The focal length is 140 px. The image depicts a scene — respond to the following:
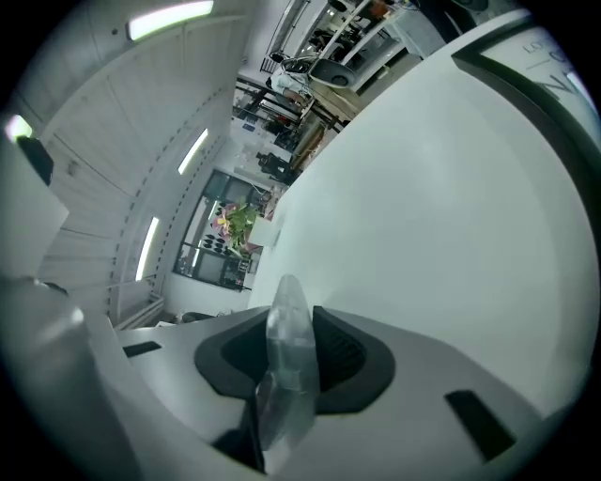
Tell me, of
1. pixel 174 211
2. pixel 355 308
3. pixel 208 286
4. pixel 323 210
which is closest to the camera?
pixel 355 308

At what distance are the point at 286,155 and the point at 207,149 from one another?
2.618 meters

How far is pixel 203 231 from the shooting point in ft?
12.562

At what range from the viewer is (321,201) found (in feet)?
0.706

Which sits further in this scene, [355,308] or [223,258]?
[223,258]

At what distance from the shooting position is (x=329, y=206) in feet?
0.627

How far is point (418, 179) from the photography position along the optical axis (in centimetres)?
8.4

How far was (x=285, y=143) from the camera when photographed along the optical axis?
460.0cm

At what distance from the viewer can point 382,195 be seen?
0.372 ft

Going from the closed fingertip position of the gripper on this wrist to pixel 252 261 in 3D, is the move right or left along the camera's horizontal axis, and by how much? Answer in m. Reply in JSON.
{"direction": "left", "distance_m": 1.447}

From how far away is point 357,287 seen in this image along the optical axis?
0.366ft

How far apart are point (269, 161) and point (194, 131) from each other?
1927 millimetres

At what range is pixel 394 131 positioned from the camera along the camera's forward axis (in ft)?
0.362

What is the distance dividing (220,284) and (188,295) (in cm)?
104.4

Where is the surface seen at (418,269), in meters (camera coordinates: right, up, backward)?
(0.073, -0.019, -0.072)

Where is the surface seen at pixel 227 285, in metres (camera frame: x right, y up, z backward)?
(-2.188, -1.415, -3.893)

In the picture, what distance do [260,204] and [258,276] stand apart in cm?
456.1

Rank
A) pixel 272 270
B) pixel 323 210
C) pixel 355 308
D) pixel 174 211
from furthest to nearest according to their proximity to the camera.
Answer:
pixel 174 211 → pixel 272 270 → pixel 323 210 → pixel 355 308

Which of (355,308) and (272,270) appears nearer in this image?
(355,308)

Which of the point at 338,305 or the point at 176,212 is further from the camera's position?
the point at 176,212

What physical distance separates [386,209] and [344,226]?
0.052 meters

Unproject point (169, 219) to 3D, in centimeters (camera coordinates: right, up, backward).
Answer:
(-346.3, 50.1, -295.3)

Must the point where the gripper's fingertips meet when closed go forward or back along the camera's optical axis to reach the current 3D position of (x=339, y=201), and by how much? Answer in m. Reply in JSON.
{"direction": "forward", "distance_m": 0.066}

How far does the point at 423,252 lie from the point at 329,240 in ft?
0.346

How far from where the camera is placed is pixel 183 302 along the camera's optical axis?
10.765 feet

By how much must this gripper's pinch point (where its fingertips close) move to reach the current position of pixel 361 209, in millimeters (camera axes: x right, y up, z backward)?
(68, 83, -28)

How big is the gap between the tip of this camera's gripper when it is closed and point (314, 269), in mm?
77
